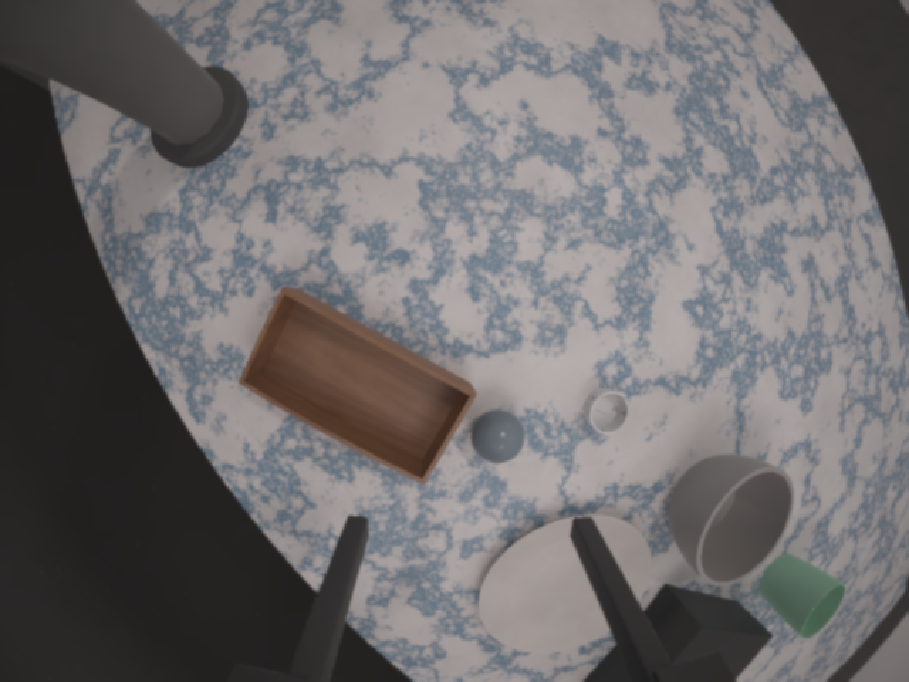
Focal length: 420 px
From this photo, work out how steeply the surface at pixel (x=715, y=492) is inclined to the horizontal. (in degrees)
89
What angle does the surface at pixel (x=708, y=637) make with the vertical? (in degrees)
90
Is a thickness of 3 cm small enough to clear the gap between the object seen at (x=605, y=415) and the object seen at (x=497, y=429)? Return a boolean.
true
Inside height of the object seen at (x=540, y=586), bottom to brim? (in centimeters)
1
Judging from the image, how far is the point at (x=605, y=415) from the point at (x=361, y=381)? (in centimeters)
19
